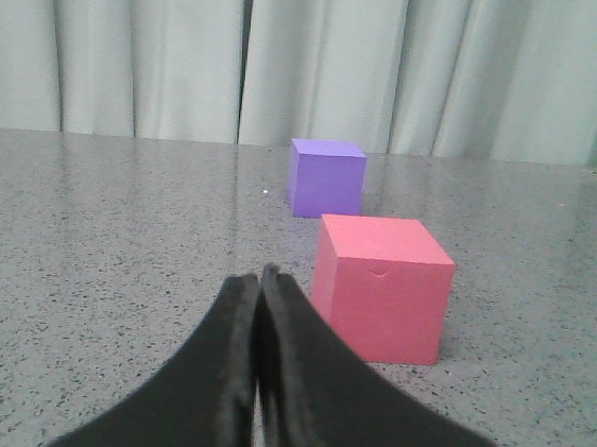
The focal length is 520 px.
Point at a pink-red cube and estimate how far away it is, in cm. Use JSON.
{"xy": [382, 273], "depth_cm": 26.0}
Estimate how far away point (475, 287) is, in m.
0.368
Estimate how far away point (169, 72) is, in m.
0.694
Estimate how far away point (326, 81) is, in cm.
70.2
